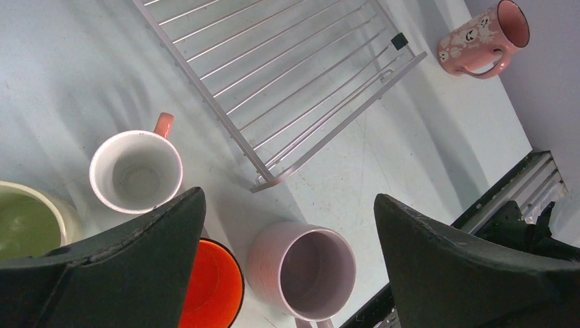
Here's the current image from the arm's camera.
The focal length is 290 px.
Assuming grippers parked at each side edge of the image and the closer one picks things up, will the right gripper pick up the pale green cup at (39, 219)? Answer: No
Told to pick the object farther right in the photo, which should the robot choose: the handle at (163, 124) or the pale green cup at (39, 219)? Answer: The handle
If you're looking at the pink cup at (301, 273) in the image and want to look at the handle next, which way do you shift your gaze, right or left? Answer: Left
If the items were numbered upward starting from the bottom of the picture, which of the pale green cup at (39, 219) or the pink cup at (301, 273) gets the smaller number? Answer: The pink cup
